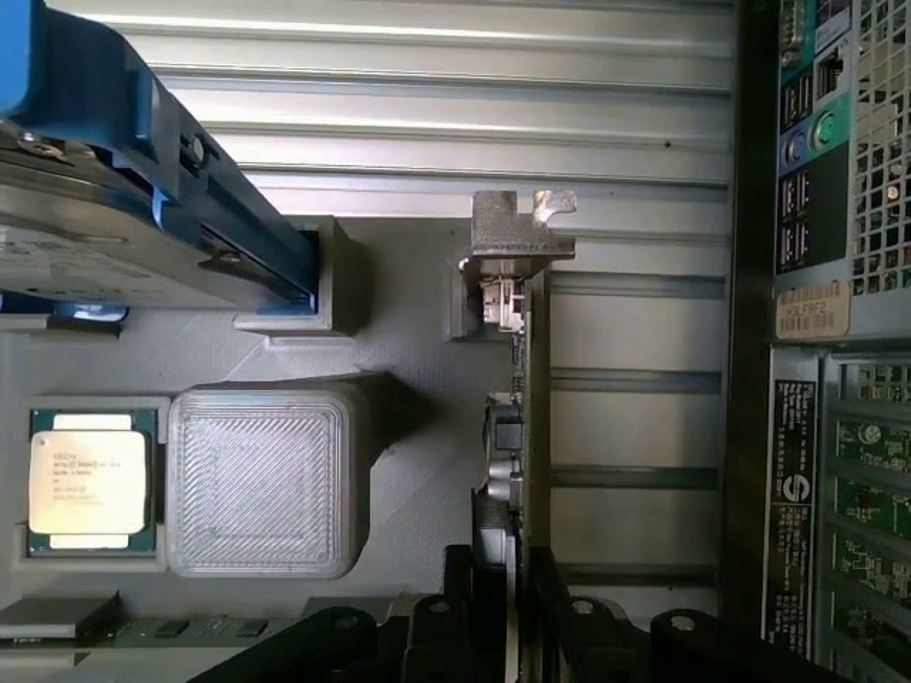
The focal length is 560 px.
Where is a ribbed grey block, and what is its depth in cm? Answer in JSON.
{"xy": [261, 483], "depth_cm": 8.0}
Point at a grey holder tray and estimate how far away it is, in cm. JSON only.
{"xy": [407, 357], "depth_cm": 22.3}
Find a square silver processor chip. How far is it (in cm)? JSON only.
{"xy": [86, 477], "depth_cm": 20.3}
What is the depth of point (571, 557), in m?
0.227
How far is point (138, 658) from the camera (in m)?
0.192
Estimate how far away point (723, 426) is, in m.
0.213
